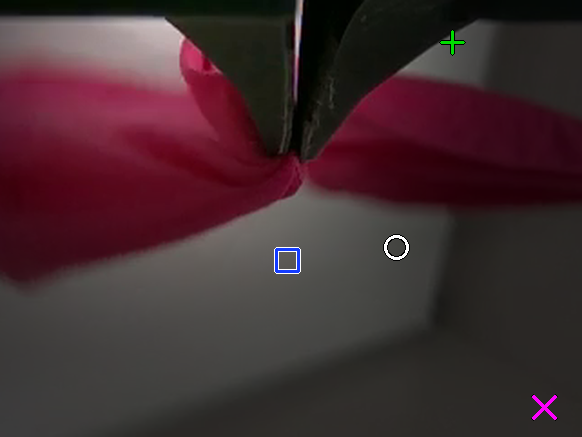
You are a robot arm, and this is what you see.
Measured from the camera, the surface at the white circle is 0.915 m away.
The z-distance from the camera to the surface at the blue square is 0.792 m.
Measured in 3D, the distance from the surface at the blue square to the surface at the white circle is 0.185 m.
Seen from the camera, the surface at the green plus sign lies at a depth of 0.861 m.
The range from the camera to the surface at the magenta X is 0.947 m.
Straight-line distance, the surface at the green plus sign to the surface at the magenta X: 0.489 m.
